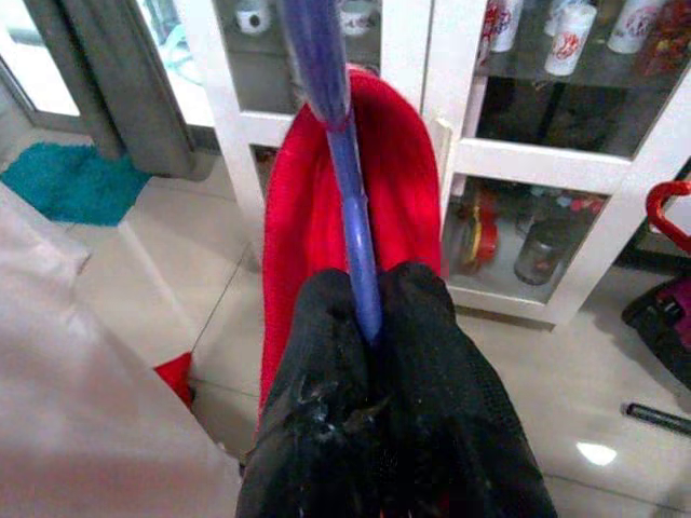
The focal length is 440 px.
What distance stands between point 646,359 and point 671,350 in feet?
0.190

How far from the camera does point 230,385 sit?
86.1cm

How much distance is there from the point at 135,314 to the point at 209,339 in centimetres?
18.8

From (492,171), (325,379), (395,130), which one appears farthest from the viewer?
(492,171)

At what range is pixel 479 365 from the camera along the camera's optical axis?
6.6cm

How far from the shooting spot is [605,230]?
25.13 inches

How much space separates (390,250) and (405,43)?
1.466 ft

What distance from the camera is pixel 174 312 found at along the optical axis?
3.156ft

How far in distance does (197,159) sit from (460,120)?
91.3 cm

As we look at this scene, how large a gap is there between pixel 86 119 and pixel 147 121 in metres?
0.151

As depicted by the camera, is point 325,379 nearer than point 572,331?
Yes

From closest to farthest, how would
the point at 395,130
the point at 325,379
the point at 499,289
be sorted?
the point at 325,379 < the point at 395,130 < the point at 499,289

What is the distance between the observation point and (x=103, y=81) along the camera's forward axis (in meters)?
0.967

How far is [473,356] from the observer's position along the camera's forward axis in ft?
0.220

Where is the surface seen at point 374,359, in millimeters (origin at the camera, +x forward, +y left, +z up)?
(73, -4, -18)

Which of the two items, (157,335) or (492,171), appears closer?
(492,171)

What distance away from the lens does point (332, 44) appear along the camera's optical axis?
2.38 inches

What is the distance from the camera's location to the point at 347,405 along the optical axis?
0.061 metres

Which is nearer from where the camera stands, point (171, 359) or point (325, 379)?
point (325, 379)

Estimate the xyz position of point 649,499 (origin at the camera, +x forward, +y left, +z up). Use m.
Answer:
(0.722, -0.492, -0.402)

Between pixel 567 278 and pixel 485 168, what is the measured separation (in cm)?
28.7

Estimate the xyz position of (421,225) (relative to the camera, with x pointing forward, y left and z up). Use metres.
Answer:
(0.133, -0.022, 0.009)

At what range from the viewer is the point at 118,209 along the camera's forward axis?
1144 millimetres
